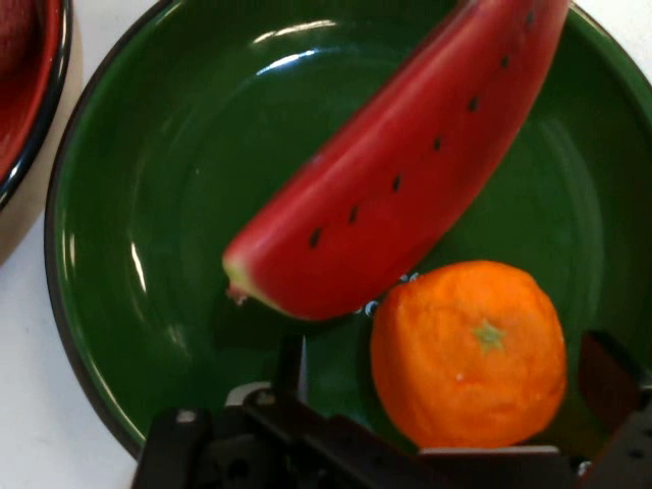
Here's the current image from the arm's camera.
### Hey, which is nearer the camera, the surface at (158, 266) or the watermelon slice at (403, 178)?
the watermelon slice at (403, 178)

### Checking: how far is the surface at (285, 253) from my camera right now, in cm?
16.0 centimetres

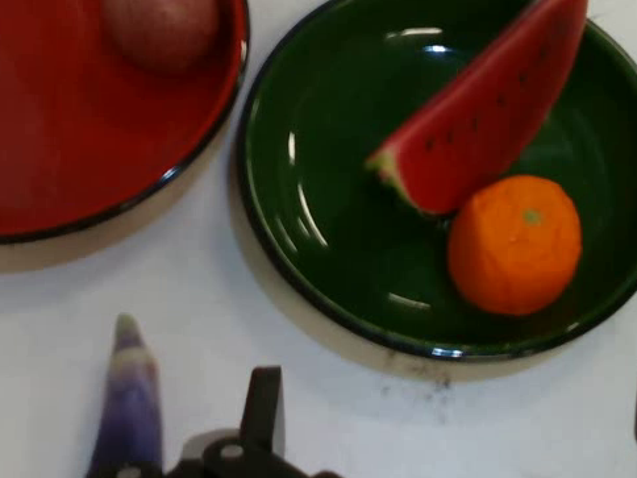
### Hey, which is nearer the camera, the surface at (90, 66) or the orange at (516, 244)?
the orange at (516, 244)

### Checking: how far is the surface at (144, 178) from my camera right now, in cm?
39.7 centimetres

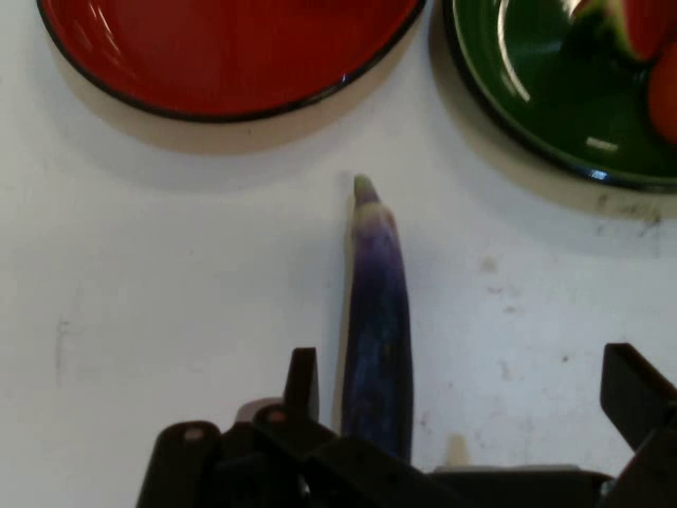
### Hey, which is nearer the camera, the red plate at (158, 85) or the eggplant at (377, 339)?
the eggplant

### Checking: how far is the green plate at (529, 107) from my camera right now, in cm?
37.1 centimetres

